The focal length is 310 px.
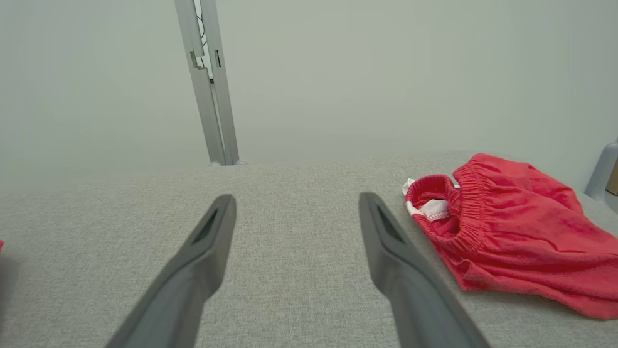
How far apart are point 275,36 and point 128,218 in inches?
18.83

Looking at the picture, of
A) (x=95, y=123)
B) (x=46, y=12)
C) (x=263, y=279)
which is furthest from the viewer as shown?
(x=95, y=123)

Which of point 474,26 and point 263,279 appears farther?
point 474,26

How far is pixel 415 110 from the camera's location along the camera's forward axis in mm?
735

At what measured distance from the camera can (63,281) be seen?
0.813ft

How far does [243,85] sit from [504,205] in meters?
0.566

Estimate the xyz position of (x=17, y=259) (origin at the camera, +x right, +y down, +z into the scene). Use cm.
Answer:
(-28.4, 8.4, 27.1)

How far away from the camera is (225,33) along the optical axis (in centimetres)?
63.4

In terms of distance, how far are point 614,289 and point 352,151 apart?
1.890 ft

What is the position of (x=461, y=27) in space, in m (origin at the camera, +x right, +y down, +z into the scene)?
(0.314, -0.302, 0.659)

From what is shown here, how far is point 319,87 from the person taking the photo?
27.39 inches

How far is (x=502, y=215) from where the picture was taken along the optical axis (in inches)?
10.05

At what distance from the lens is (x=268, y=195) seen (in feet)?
1.204

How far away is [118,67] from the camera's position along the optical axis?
0.645 meters

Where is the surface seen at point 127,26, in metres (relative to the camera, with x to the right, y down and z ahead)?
(-0.377, -0.308, 0.610)

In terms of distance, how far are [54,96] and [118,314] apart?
2.261 feet

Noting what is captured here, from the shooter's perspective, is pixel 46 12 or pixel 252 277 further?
pixel 46 12

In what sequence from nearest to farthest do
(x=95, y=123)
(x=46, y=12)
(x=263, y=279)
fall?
(x=263, y=279) < (x=46, y=12) < (x=95, y=123)

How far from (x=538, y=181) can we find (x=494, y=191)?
0.084 metres

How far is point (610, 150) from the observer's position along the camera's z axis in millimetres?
809

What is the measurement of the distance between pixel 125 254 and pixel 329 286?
7.57 inches

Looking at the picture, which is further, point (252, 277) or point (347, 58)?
point (347, 58)

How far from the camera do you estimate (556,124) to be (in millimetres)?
773
